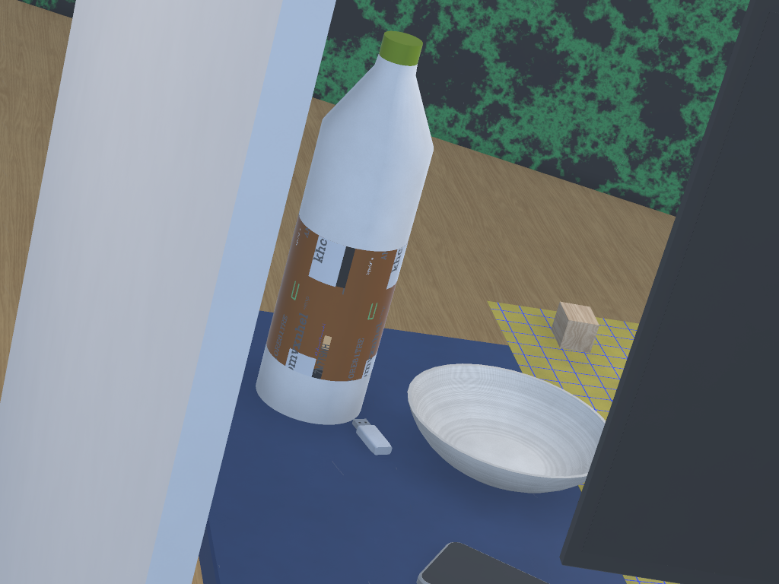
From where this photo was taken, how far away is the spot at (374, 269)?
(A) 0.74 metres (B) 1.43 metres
B
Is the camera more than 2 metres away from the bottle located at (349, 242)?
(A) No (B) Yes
A
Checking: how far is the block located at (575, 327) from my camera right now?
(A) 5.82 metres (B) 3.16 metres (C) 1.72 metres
C
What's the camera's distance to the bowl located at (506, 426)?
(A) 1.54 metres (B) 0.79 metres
A
